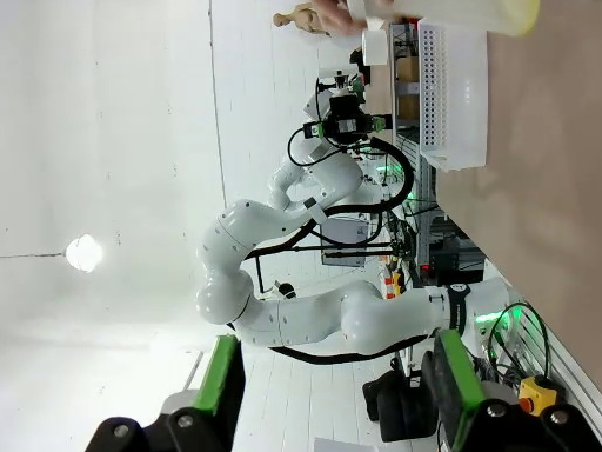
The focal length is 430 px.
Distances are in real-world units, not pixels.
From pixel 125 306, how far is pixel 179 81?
2607 mm

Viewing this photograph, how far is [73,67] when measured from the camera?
425.8 centimetres

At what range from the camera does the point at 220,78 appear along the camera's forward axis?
447.6 cm

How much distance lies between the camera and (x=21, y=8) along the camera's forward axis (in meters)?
3.816

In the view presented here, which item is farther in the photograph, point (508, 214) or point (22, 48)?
point (22, 48)

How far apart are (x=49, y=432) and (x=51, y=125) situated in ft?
11.397

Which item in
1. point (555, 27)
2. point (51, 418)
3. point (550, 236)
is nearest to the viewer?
point (555, 27)

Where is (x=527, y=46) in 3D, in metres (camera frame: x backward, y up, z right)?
(-0.485, 0.247, 0.305)

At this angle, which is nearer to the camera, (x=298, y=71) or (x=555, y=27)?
(x=555, y=27)

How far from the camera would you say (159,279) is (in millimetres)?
5020

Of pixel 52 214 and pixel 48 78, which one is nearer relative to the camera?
pixel 48 78

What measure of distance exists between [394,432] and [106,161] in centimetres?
416.3

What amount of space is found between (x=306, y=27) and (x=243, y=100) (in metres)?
1.073

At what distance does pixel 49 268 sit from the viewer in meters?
4.646

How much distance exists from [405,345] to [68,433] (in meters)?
2.956

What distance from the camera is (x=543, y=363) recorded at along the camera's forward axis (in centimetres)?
71.4

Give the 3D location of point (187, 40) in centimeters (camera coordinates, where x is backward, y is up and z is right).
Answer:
(-431.7, 205.9, -128.0)

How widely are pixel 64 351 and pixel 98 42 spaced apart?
338.0cm

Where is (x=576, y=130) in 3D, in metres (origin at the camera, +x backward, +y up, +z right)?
(-0.393, 0.108, 0.305)

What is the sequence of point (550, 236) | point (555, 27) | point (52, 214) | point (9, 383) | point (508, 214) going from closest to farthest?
point (555, 27) < point (550, 236) < point (508, 214) < point (9, 383) < point (52, 214)

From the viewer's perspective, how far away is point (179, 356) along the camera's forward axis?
3748 mm

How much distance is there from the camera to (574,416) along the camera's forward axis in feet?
0.276

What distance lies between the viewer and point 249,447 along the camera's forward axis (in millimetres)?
2695
